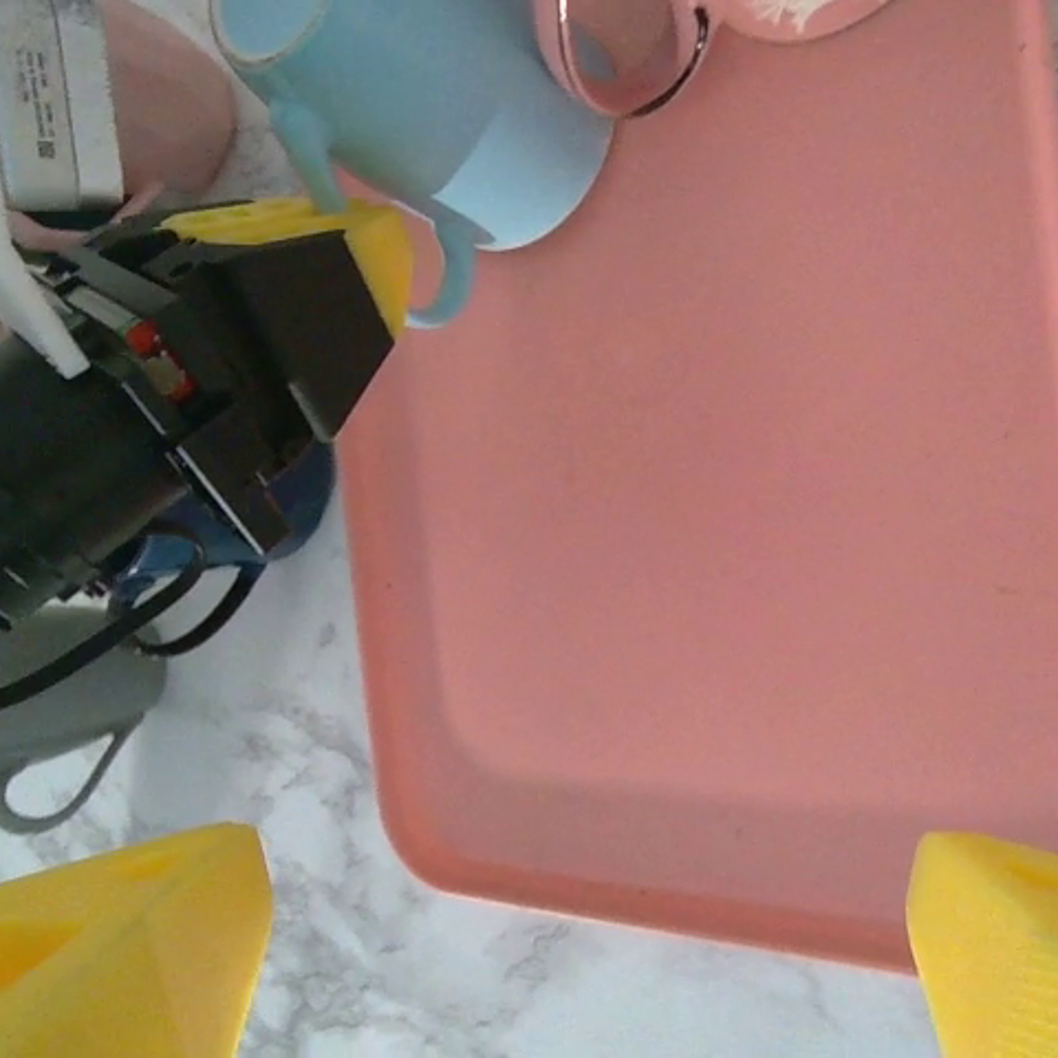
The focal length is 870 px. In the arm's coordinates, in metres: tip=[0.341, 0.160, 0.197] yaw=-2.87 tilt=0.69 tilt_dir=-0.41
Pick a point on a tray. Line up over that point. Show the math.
Tray: pixel (732, 594)
Spot straight below the gripper: (940, 656)
Error right in the image ≈ -0.063 m
Error up in the image ≈ 0.015 m
Image right, in the arm's axes = (cos(yaw), sin(yaw)) = (cos(-2.87), sin(-2.87)) = (-0.963, -0.268)
Image up, in the arm's axes = (-sin(yaw), cos(yaw)) = (0.268, -0.963)
Move = error right * image right + error up * image up = -0.063 * (-0.963, -0.268) + 0.015 * (0.268, -0.963) = (0.065, 0.002) m
New position = tip + move = (0.341, 0.160) + (0.065, 0.002) = (0.406, 0.162) m
Length of the move = sqrt(0.065^2 + 0.002^2) = 0.065 m
Lined up before the move (within 0.02 m)? 0.065 >= 0.02, so no
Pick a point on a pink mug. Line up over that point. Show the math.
Pink mug: pixel (664, 67)
Spot straight below the gripper: (940, 656)
Error right in the image ≈ -0.081 m
Error up in the image ≈ 0.182 m
Image right, in the arm's axes = (cos(yaw), sin(yaw)) = (cos(-2.87), sin(-2.87)) = (-0.963, -0.268)
Image up, in the arm's axes = (-sin(yaw), cos(yaw)) = (0.268, -0.963)
Move = error right * image right + error up * image up = -0.081 * (-0.963, -0.268) + 0.182 * (0.268, -0.963) = (0.127, -0.154) m
New position = tip + move = (0.341, 0.160) + (0.127, -0.154) = (0.468, 0.006) m
Length of the move = sqrt(0.127^2 + (-0.154)^2) = 0.200 m
Lined up before the move (within 0.02 m)? 0.200 >= 0.02, so no
